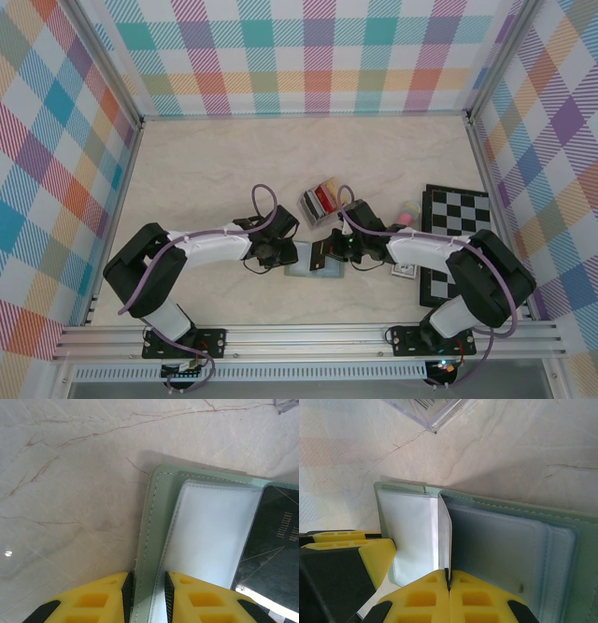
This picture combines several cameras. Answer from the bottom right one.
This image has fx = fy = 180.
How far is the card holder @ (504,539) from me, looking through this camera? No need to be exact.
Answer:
9 centimetres.
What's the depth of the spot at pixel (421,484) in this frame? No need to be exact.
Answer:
13 centimetres.
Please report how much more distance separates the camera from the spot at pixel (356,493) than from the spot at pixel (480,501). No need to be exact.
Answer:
10 centimetres.
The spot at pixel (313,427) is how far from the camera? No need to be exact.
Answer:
24 centimetres.
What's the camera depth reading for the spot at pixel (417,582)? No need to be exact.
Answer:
8 centimetres.
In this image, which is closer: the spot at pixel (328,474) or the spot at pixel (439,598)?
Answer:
The spot at pixel (439,598).
